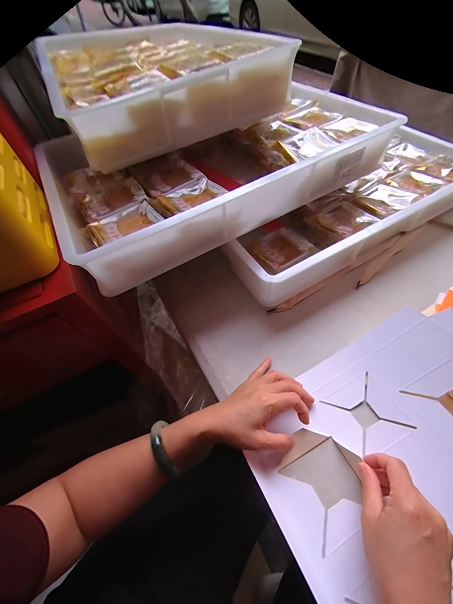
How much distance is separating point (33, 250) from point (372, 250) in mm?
597

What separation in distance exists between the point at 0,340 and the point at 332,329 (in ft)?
1.609

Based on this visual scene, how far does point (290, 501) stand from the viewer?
11.25 inches

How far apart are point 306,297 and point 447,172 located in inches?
18.60

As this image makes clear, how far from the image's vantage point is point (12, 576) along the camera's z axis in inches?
8.14

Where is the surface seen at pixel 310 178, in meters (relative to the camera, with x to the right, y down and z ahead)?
(0.140, -0.207, 0.403)

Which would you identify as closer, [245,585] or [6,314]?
[6,314]

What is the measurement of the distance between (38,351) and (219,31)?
2.774 feet

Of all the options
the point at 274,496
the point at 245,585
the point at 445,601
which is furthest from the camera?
the point at 245,585

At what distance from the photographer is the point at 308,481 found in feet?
0.987

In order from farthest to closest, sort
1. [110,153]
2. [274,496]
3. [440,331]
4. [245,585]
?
[245,585]
[110,153]
[440,331]
[274,496]

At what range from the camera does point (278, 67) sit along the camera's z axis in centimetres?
40.8

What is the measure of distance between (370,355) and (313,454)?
16.7 cm

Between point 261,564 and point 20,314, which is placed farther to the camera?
point 261,564

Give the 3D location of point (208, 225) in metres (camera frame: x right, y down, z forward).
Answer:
(-0.026, -0.112, 0.352)

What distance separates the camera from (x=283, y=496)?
0.287m

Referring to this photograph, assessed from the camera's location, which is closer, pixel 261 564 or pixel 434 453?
pixel 434 453

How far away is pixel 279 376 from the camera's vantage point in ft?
1.141

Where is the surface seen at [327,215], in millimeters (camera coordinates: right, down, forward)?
(201, -172, 481)

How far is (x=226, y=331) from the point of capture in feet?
1.413

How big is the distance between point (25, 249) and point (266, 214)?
0.352m

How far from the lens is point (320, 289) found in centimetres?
46.4

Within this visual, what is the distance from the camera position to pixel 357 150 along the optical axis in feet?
1.398
